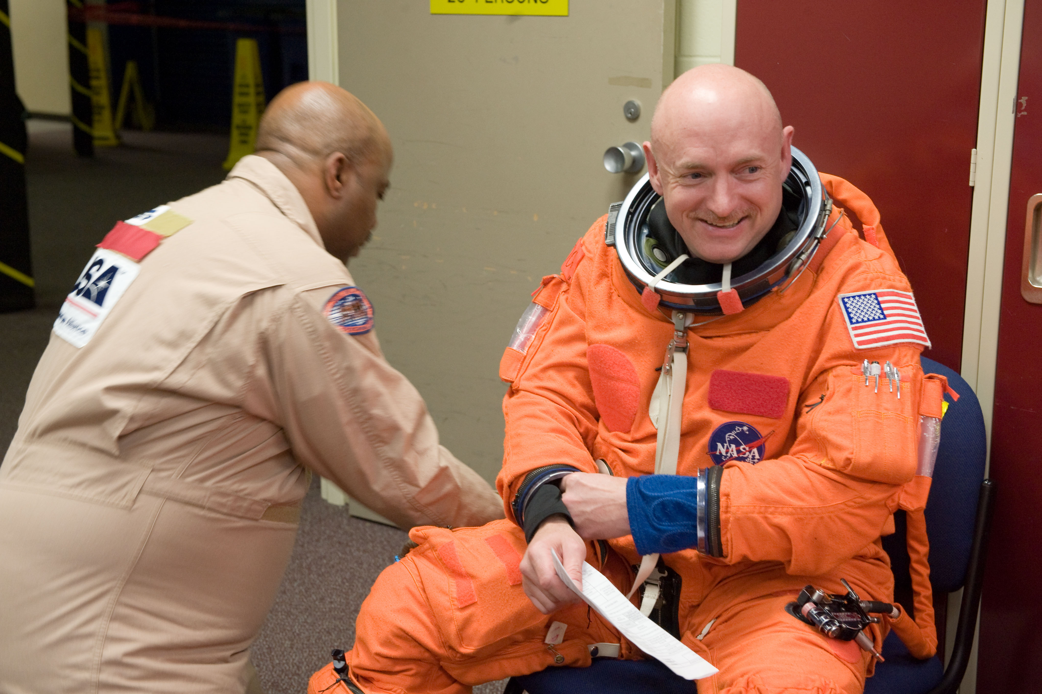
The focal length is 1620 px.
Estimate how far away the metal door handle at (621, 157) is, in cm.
346.9
